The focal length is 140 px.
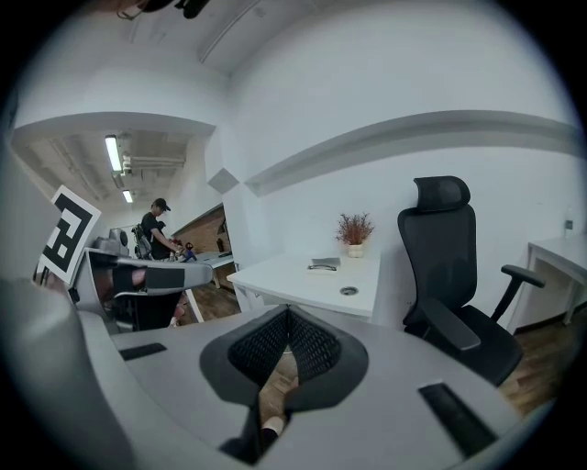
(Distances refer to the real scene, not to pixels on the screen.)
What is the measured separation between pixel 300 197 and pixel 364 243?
0.60 metres

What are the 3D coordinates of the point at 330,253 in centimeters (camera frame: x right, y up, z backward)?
(28.3, -13.0, -98.0)

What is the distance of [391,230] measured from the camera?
0.75m

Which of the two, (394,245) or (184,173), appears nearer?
(394,245)

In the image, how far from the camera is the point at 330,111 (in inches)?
26.24

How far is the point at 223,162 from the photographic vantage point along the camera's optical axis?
3.609ft

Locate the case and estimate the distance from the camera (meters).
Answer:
(323,264), 0.687 meters

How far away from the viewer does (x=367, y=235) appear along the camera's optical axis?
0.74 meters

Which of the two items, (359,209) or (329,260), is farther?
(359,209)

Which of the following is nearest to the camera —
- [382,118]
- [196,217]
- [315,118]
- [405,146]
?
[382,118]

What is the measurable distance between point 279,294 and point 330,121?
990mm

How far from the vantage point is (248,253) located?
4.440ft

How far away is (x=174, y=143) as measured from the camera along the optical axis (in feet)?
7.00

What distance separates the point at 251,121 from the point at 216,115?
17.96 inches

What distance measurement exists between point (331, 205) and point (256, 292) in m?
0.74

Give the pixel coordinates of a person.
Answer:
[156,230]

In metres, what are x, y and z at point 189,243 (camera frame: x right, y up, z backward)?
(-2.651, -0.202, -3.116)

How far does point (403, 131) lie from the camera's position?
1.895ft

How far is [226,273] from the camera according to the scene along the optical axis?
2.29 meters
